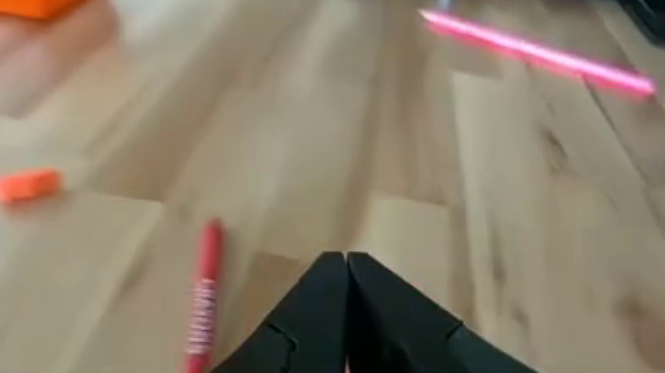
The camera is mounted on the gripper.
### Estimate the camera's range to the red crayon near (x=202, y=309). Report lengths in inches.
The camera is 7.9 in from the red crayon near (x=202, y=309).

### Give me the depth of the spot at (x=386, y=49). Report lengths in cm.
Somewhere near 39.6 cm.

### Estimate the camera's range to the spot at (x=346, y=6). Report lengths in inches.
Estimated at 17.9 in.

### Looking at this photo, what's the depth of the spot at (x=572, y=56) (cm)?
It's about 41.6 cm away.

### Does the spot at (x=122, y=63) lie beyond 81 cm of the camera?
Nope.

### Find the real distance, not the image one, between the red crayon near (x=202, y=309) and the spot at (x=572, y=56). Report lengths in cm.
Best guess: 33.8 cm.

